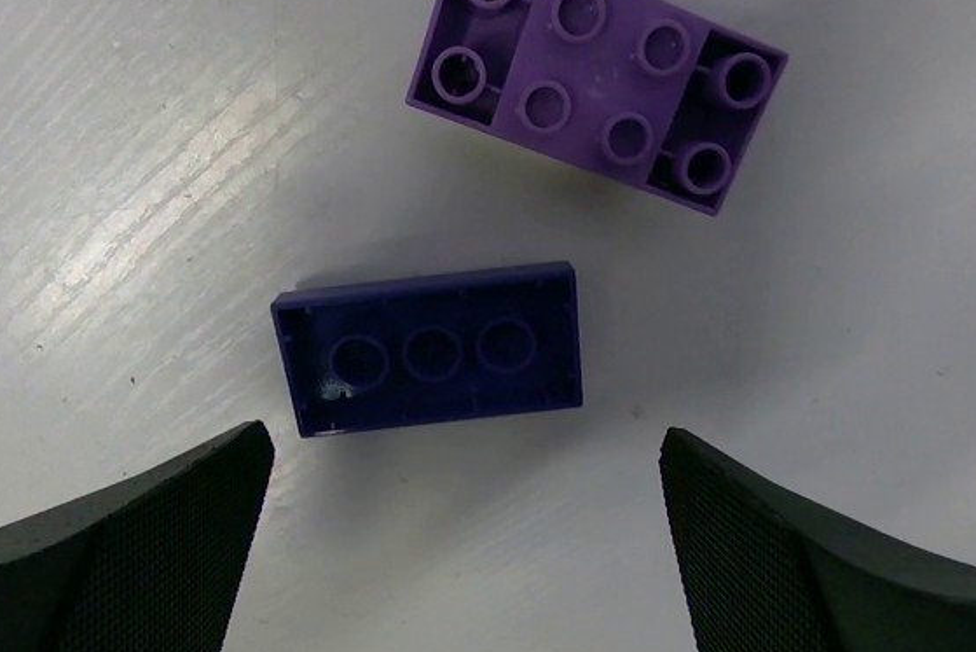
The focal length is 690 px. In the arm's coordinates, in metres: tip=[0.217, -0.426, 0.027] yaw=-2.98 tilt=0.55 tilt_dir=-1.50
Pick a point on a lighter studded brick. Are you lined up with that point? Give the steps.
Lighter studded brick: pixel (597, 70)
Where the gripper would land: (462, 430)
Offset right in the picture ≈ 0.024 m
Offset up in the picture ≈ 0.074 m
Picture right, in the arm's axes = (cos(yaw), sin(yaw)) = (cos(-2.98), sin(-2.98)) = (-0.987, -0.161)
Picture up, in the arm's axes = (-sin(yaw), cos(yaw)) = (0.161, -0.987)
Move = offset right × picture right + offset up × picture up = 0.024 × (-0.987, -0.161) + 0.074 × (0.161, -0.987) = (-0.012, -0.077) m
New position = tip + move = (0.217, -0.426) + (-0.012, -0.077) = (0.205, -0.503) m
Distance to move = √((-0.012)² + (-0.077)²) = 0.078 m
Lined up (within 0.02 m)? 0.078 ≥ 0.02, so no
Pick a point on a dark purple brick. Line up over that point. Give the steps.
Dark purple brick: pixel (426, 353)
Where the gripper would land: (462, 430)
Offset right in the picture ≈ -0.008 m
Offset up in the picture ≈ 0.018 m
Picture right, in the arm's axes = (cos(yaw), sin(yaw)) = (cos(-2.98), sin(-2.98)) = (-0.987, -0.161)
Picture up, in the arm's axes = (-sin(yaw), cos(yaw)) = (0.161, -0.987)
Move = offset right × picture right + offset up × picture up = -0.008 × (-0.987, -0.161) + 0.018 × (0.161, -0.987) = (0.011, -0.016) m
New position = tip + move = (0.217, -0.426) + (0.011, -0.016) = (0.228, -0.442) m
Distance to move = √(0.011² + (-0.016)²) = 0.019 m
Lined up already (within 0.02 m)? 0.019 < 0.02, so yes
